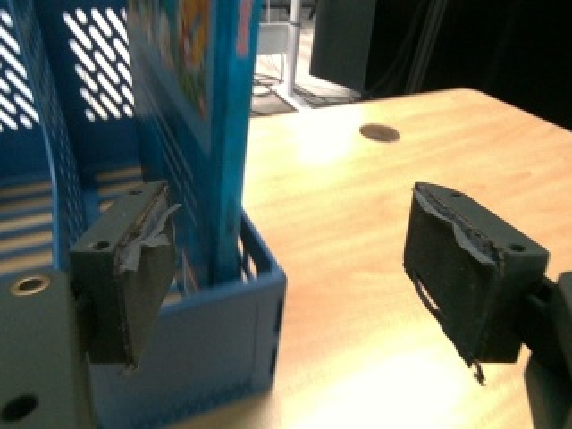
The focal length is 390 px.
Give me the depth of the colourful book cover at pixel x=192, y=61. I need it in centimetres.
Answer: 13.9
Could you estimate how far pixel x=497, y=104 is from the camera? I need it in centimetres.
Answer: 58.8
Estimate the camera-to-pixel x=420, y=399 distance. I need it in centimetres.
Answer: 21.5
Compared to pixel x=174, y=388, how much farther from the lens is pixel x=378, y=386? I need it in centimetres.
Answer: 4.1
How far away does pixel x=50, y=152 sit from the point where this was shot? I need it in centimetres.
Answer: 19.1
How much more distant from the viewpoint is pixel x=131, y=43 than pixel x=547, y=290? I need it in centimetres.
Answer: 20.0
